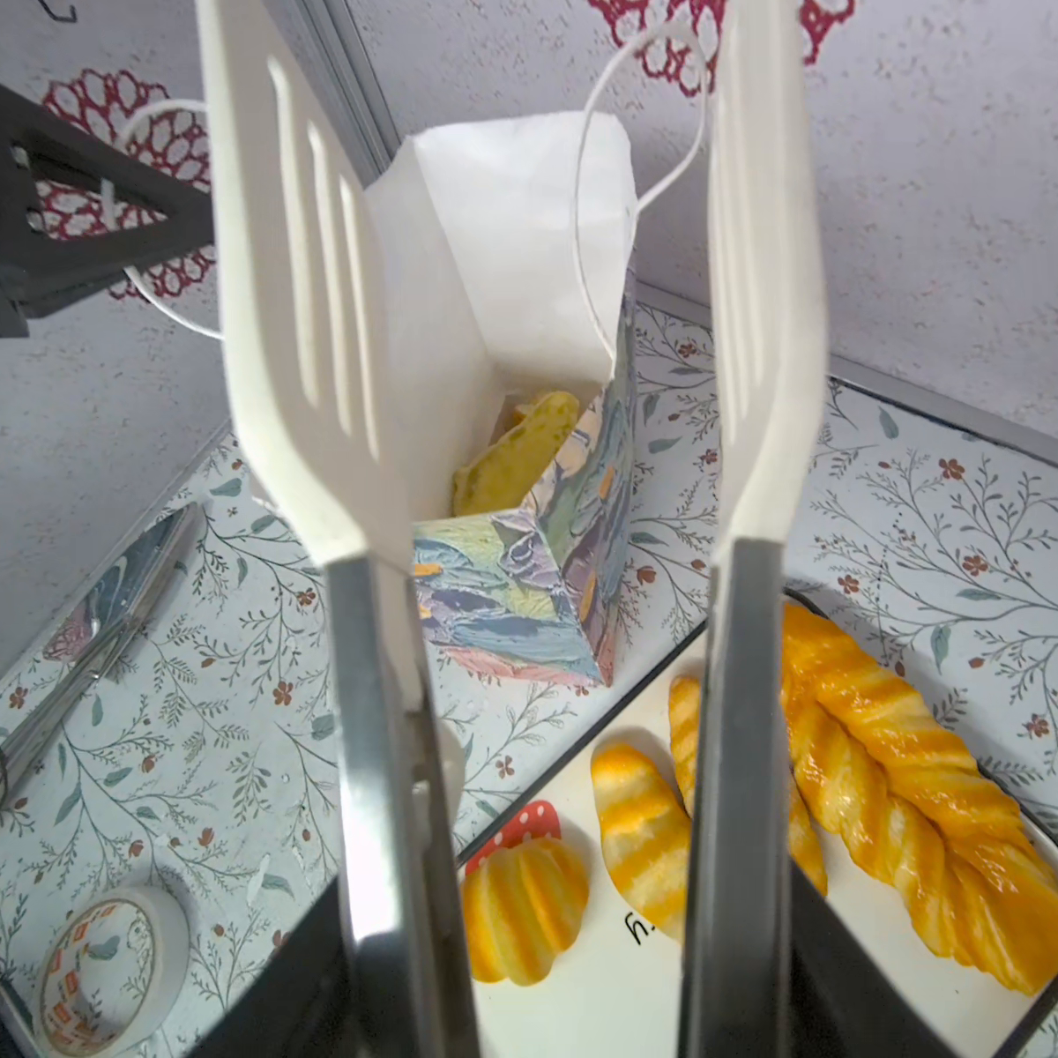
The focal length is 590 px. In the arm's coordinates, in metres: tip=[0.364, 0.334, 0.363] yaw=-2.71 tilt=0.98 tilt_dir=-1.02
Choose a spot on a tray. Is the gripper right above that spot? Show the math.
Tray: pixel (604, 1004)
Where the gripper would land: (663, 870)
Offset right in the image ≈ -0.040 m
Offset up in the image ≈ -0.068 m
Image right, in the arm's axes = (cos(yaw), sin(yaw)) = (cos(-2.71), sin(-2.71)) = (-0.908, -0.418)
Image up, in the arm's axes = (-sin(yaw), cos(yaw)) = (0.418, -0.908)
Move = offset right × image right + offset up × image up = -0.040 × (-0.908, -0.418) + (-0.068) × (0.418, -0.908) = (0.008, 0.078) m
Goal = tip + move = (0.364, 0.334) + (0.008, 0.078) = (0.372, 0.412) m
Length of the move = √(0.008² + 0.078²) = 0.078 m
Lined up (within 0.02 m)? 0.078 ≥ 0.02, so no
